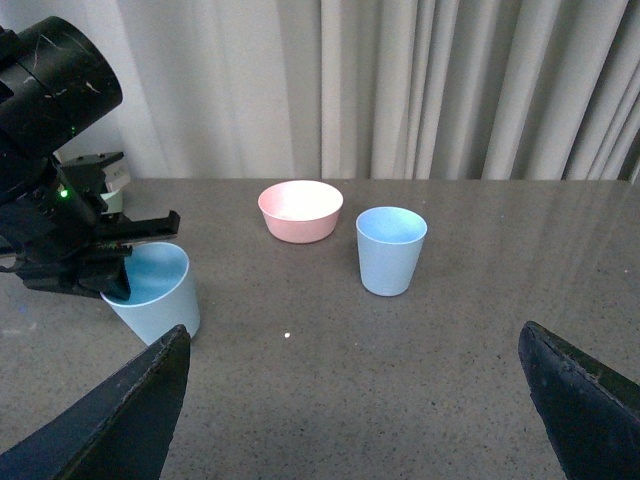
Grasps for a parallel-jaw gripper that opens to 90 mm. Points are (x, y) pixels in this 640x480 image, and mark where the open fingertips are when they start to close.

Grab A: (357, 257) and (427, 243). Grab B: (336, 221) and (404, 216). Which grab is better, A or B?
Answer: A

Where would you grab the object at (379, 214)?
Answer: [[349, 240], [429, 249]]

